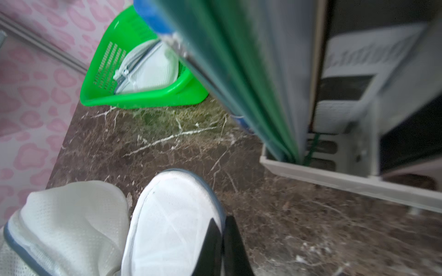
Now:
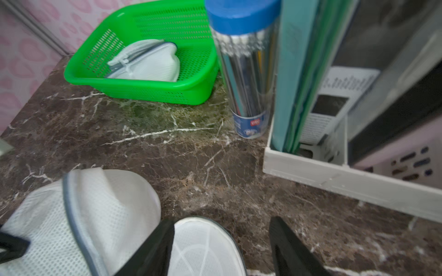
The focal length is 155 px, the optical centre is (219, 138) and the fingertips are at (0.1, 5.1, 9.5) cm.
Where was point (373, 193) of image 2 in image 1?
[430, 204]
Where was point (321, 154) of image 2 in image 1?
[350, 147]
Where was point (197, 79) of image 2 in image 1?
[187, 77]
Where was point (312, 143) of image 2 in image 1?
[336, 132]
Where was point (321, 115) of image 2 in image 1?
[337, 101]
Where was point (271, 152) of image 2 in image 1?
[267, 162]
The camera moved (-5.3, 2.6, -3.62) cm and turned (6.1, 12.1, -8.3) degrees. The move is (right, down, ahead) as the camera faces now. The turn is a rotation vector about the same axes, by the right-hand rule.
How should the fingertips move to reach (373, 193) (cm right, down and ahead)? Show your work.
Same point in image 1: (430, 204)
Lens distortion: small
Without the rotation = (430, 204) rotated by (-6.1, -12.1, 8.3) degrees = (355, 231)
Parallax in y = 231 - 193 = 38 px
Pixels from centre = 231 - 138 = 93 px
Depth = (focal length * move down - pixels from centre * move ahead) / parallax = (155 * 2.6 - 93 * (-3.62)) / 38 = (403 - (-336.66)) / 38 = 739.66 / 38 = 19.5 cm
Right of the camera: about 19.5 cm
Down from the camera: about 6.4 cm
Offset = (right, down, depth) - fingertips = (19.5, 6.4, 19.5) - (0.1, 5.1, 9.5) = (19.4, 1.3, 10.0) cm
Between the fingers? no
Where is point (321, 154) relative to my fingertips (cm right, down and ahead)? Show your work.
Same point in image 1: (350, 147)
Lens distortion: small
Without the rotation = (350, 147) rotated by (-6.1, -12.1, 8.3) degrees = (300, 176)
Parallax in y = 176 - 154 = 22 px
Pixels from centre = 176 - 138 = 38 px
Depth = (focal length * move down - pixels from centre * move ahead) / parallax = (155 * 2.6 - 38 * (-3.62)) / 22 = (403 - (-137.56)) / 22 = 540.56 / 22 = 24.6 cm
Right of the camera: about 16.3 cm
Down from the camera: about 2.4 cm
Offset = (right, down, depth) - fingertips = (16.3, 2.4, 24.6) - (0.1, 5.1, 9.5) = (16.2, -2.7, 15.1) cm
Between the fingers? no
